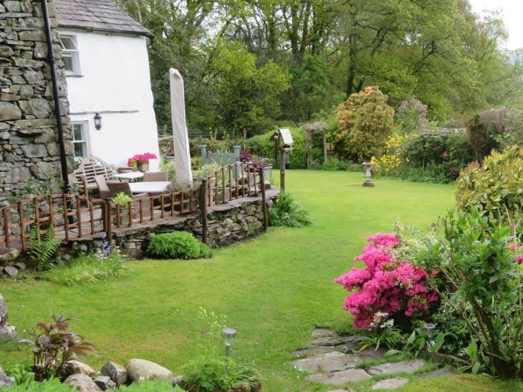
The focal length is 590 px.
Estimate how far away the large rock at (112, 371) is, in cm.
509.4
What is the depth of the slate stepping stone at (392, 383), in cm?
561.3
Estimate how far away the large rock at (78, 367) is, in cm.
487.9
